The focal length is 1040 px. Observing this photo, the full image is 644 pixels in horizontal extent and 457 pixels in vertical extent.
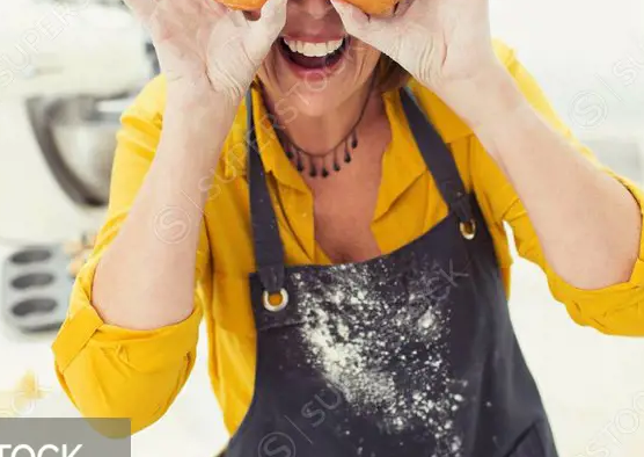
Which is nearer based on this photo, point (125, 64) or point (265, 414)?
point (265, 414)

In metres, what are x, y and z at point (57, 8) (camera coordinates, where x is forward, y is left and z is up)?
(1.84, 0.47, 0.39)

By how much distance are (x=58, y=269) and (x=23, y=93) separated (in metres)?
0.29

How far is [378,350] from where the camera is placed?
3.78 feet

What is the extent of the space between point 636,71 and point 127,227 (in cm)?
422

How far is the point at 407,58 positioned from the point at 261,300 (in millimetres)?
311

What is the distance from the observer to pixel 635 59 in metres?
5.02

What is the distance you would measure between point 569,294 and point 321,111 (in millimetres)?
334

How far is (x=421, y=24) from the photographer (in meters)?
1.03

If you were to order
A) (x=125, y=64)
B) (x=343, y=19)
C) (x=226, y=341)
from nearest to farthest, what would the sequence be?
(x=343, y=19) → (x=226, y=341) → (x=125, y=64)

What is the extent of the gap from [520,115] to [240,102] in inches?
11.3

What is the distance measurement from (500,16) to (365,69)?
16.3 ft

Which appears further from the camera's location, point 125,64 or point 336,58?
point 125,64

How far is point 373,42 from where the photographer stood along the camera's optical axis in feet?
3.36

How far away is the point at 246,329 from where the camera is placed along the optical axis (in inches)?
46.1

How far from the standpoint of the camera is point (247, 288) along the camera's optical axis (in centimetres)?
117

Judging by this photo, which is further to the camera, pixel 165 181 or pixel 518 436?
pixel 518 436

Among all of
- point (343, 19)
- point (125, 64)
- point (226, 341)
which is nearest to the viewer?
point (343, 19)

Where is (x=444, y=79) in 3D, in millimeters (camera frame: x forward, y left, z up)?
(1041, -124, 151)

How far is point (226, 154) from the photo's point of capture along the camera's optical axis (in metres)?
1.17

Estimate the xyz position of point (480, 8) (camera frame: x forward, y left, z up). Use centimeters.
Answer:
(101, -16, 22)

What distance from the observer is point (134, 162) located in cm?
113

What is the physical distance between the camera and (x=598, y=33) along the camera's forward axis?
5.51 m
